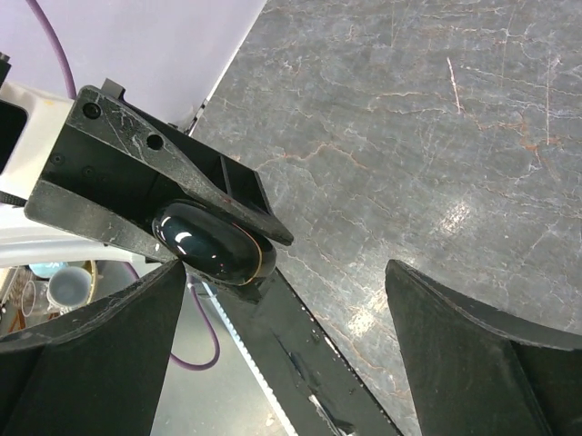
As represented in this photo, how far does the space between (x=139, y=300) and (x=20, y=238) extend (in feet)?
1.07

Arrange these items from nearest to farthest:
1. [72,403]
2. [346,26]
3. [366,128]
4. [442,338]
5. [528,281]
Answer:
1. [72,403]
2. [442,338]
3. [528,281]
4. [366,128]
5. [346,26]

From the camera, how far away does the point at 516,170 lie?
33.7 cm

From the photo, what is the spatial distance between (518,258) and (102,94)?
354 millimetres

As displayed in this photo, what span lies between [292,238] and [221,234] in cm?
3.4

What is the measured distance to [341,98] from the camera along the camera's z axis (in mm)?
473

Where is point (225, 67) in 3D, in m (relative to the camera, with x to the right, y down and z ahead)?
(-0.117, -0.279, 0.654)

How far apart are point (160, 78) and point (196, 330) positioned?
1.502 feet

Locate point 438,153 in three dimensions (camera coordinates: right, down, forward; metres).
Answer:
(0.162, -0.071, 0.384)

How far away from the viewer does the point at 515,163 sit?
1.111ft

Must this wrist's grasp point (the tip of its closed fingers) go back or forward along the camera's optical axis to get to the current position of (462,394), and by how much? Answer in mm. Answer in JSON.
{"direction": "back", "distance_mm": 65}

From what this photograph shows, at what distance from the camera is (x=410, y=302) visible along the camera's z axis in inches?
4.64

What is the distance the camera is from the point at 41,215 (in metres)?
0.17

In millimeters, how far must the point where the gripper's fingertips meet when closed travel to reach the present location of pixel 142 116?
109

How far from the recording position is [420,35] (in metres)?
0.42

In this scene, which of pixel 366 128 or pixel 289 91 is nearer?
pixel 366 128

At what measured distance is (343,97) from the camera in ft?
1.55

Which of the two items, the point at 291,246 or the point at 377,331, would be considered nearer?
the point at 377,331

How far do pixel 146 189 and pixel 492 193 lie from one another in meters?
0.32

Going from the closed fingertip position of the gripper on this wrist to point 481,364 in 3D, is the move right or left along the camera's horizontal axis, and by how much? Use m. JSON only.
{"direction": "right", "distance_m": 0.043}

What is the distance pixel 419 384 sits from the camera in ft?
0.36

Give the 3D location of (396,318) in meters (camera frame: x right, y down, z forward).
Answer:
(0.040, 0.037, 0.133)

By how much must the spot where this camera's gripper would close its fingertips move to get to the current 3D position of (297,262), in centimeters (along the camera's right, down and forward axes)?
(1.3, 3.9, 33.1)

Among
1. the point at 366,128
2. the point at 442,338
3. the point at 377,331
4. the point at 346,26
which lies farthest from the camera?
the point at 346,26

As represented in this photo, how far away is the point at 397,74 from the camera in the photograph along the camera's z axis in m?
0.43

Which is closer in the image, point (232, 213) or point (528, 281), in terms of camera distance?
point (232, 213)

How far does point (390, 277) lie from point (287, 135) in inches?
16.13
